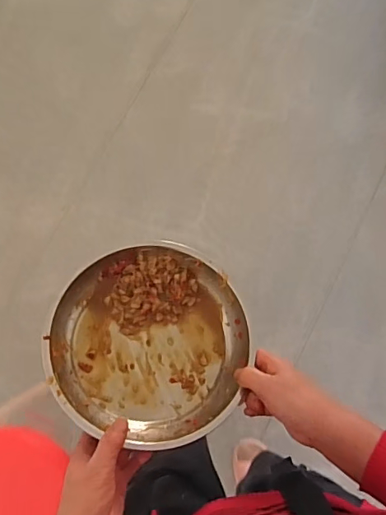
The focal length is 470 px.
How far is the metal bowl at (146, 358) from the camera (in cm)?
52.9
